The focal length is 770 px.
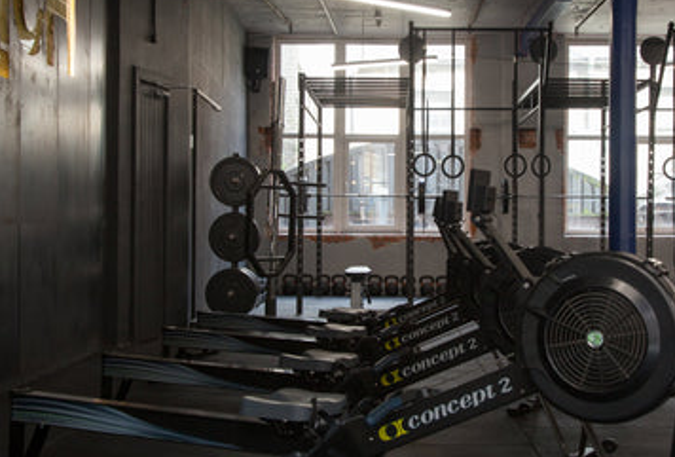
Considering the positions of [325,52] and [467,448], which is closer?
[467,448]

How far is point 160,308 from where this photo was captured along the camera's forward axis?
24.5 feet

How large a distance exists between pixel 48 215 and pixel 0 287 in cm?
80

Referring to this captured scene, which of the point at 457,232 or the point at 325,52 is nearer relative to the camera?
the point at 457,232

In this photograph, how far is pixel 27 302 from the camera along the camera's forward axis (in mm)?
5316

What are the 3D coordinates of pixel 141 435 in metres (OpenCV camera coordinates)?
(-0.79, 0.83, 3.19)

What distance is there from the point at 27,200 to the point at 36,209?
14cm

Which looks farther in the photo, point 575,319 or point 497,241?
point 497,241

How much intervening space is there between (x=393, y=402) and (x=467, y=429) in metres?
1.23

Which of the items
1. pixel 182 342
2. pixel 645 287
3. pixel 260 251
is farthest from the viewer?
pixel 260 251

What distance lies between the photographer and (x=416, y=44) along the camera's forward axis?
31.1 feet

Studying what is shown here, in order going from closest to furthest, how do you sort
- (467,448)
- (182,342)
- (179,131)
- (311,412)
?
1. (311,412)
2. (467,448)
3. (182,342)
4. (179,131)

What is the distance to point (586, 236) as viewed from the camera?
1271 cm

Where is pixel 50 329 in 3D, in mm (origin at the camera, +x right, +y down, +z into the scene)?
(-2041, 716, 5665)

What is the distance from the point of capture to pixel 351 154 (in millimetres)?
13170

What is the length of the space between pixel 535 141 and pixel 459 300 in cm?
886

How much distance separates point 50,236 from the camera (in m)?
5.66

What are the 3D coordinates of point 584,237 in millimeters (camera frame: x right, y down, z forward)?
(4126, 159, 12693)

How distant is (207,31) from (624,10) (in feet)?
17.8

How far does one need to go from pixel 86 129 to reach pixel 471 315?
3596 millimetres

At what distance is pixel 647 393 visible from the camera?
2.36m

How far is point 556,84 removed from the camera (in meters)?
9.76

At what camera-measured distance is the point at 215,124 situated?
10.4 meters
